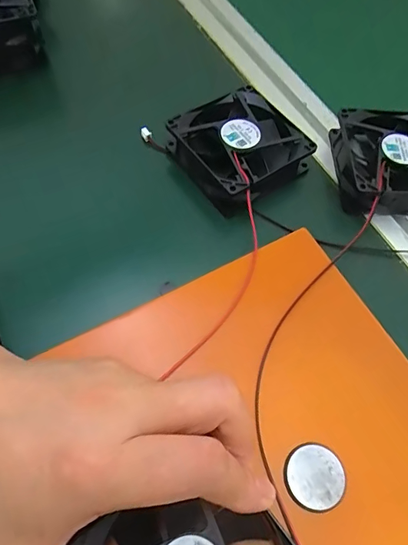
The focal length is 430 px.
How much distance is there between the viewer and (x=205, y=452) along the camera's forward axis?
0.507 feet

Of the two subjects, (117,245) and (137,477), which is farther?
(117,245)

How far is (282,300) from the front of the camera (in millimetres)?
246

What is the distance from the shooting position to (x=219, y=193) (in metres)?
0.295

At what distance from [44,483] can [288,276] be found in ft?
0.541

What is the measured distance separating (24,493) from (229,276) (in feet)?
0.493

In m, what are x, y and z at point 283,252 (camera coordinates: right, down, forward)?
(0.049, -0.012, 0.264)

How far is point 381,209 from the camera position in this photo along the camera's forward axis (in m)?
0.297

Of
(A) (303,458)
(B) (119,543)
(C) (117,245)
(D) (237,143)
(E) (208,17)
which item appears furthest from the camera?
(C) (117,245)

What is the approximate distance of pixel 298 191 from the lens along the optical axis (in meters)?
0.333

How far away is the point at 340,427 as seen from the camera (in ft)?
0.745

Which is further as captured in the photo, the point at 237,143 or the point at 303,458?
the point at 237,143

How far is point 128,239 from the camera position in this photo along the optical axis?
22.38 inches

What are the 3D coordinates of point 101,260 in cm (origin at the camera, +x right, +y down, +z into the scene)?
(-13.7, -1.7, 57.5)

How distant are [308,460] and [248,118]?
8.92 inches

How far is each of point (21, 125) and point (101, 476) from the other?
35.2cm

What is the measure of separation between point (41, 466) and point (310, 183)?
0.264 metres

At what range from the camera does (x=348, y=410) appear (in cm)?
23.0

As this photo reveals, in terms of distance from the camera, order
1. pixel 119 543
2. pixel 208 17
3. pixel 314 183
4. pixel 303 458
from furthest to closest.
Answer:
pixel 208 17 → pixel 314 183 → pixel 303 458 → pixel 119 543

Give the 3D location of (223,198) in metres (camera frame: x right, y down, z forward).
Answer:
(0.013, -0.051, 0.294)

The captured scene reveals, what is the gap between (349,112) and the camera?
0.315 meters

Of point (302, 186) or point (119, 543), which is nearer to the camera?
point (119, 543)

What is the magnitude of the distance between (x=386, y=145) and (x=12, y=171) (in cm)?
36.0
